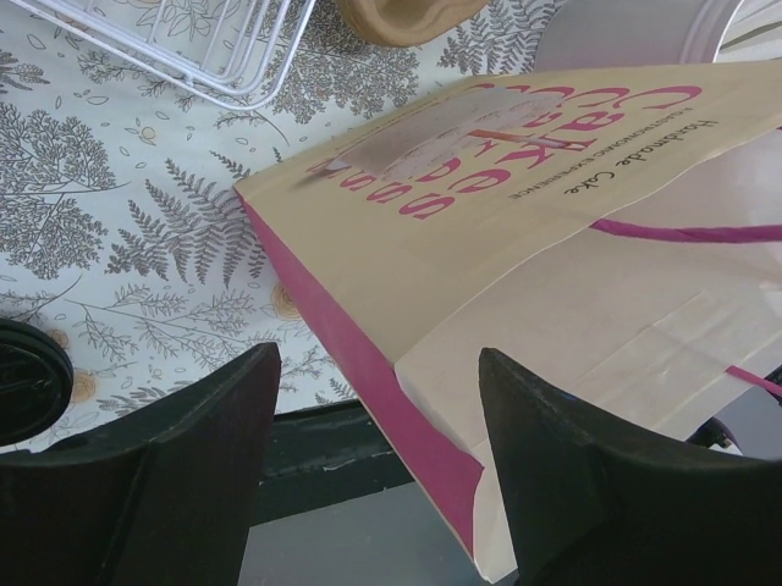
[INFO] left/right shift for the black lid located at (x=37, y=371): Left by 0.222m.
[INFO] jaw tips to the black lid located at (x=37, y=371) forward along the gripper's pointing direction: 0.076m.
